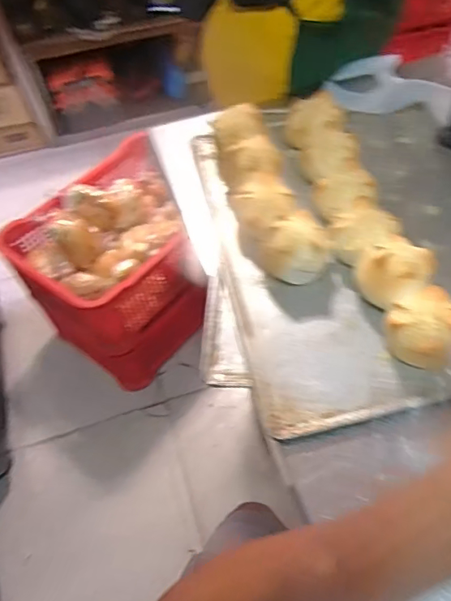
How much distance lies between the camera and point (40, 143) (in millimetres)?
1942

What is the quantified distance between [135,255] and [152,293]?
0.372ft

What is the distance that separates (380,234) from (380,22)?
422mm

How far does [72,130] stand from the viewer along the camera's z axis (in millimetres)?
1912

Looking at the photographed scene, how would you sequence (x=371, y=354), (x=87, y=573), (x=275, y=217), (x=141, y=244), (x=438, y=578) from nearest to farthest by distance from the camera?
(x=438, y=578) → (x=371, y=354) → (x=275, y=217) → (x=87, y=573) → (x=141, y=244)

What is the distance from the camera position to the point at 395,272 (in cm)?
45.8

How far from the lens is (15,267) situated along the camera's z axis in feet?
3.903

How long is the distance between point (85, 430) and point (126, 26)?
1269 millimetres

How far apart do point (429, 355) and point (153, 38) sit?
168.4 cm

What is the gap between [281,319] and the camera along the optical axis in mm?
499

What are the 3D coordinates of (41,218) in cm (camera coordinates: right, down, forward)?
(-40.8, -18.0, 118.3)

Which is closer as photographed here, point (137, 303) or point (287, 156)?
point (287, 156)

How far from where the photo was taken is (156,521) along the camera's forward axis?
1037 mm

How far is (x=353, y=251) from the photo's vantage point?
50.6 cm

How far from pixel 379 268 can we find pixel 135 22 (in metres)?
1.537

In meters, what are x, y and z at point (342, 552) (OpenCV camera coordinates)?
(0.073, 0.157, 0.293)

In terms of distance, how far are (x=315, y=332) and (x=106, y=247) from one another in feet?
2.578

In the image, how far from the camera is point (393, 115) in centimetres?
68.7

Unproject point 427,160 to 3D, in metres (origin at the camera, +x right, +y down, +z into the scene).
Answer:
(0.261, -0.175, 0.625)

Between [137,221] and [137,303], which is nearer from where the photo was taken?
[137,303]

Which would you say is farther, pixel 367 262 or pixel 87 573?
pixel 87 573

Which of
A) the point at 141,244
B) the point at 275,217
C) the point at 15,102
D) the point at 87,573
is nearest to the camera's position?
the point at 275,217

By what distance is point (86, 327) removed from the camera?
1104mm
